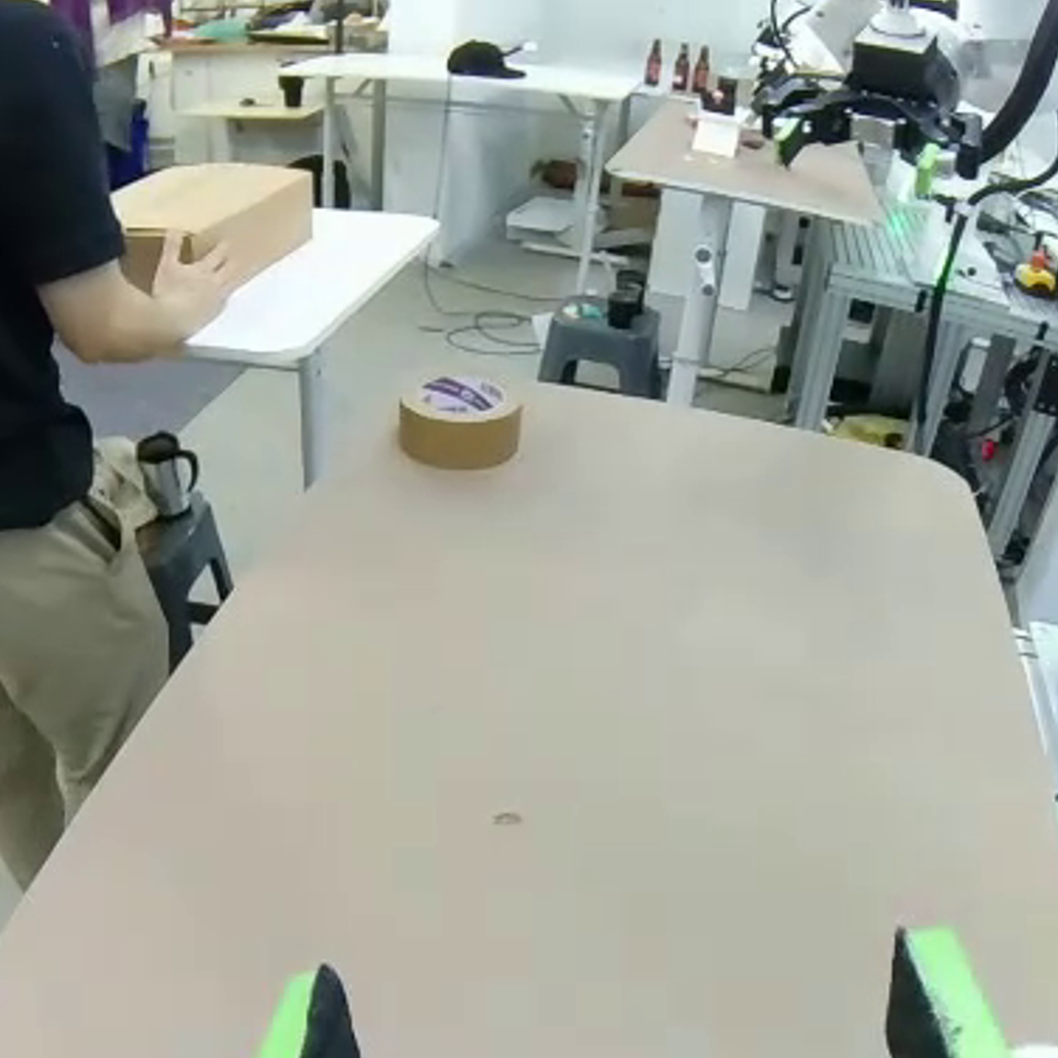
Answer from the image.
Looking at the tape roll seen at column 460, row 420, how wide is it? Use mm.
Approx. 104mm.

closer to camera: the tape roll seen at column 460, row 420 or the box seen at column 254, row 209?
The tape roll.

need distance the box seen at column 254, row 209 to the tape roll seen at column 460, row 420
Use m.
Approx. 0.586m.

